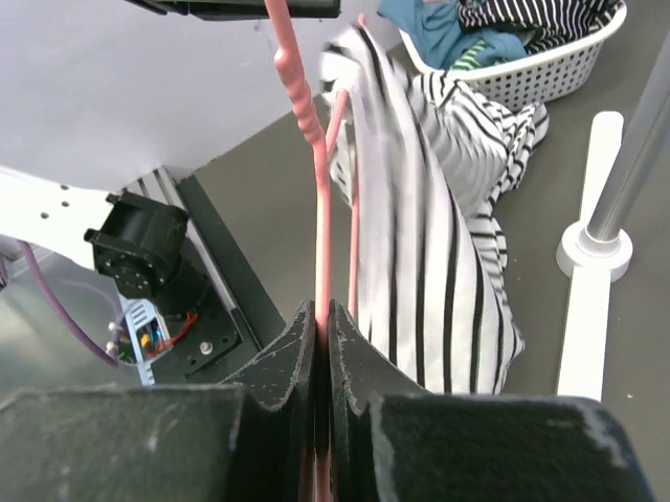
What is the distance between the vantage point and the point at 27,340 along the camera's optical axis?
1.760 ft

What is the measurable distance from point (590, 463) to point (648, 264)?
0.43 m

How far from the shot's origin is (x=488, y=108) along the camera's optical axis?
1.388ft

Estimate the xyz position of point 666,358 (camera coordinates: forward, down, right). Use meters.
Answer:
(0.322, 0.083, 0.263)

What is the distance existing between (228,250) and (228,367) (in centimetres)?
16.9

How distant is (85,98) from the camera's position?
1.943ft

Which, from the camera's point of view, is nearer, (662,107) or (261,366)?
(261,366)

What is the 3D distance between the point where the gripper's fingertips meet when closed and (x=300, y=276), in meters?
0.33

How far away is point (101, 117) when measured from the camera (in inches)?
24.30

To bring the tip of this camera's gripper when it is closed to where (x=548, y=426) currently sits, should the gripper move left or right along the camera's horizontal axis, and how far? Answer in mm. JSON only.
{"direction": "right", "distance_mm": 21}

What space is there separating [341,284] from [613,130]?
340 mm

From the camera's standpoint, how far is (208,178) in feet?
2.11

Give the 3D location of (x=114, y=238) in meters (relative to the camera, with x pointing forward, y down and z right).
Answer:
(0.367, -0.014, -0.198)

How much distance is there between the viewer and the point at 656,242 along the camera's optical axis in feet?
1.24

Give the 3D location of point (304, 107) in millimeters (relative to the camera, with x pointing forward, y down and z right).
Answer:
(104, -37, -8)

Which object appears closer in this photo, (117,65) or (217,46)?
(117,65)

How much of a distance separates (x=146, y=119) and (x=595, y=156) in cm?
62.8

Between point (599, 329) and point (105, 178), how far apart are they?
2.337 feet

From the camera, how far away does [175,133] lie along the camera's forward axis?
2.255 feet

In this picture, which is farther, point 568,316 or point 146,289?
point 146,289

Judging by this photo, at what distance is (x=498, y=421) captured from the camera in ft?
0.11

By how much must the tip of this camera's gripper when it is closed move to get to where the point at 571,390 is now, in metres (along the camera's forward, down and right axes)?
(0.161, 0.084, 0.184)

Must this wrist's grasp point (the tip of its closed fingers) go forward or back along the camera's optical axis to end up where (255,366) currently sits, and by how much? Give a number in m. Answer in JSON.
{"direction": "back", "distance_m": 0.061}

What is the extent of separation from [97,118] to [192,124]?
0.14 m

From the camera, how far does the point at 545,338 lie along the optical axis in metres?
0.36

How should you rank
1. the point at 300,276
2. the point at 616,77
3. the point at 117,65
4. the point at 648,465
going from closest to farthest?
the point at 648,465 < the point at 300,276 < the point at 616,77 < the point at 117,65

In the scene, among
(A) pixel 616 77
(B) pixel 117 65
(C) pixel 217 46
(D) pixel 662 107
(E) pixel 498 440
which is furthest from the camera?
(C) pixel 217 46
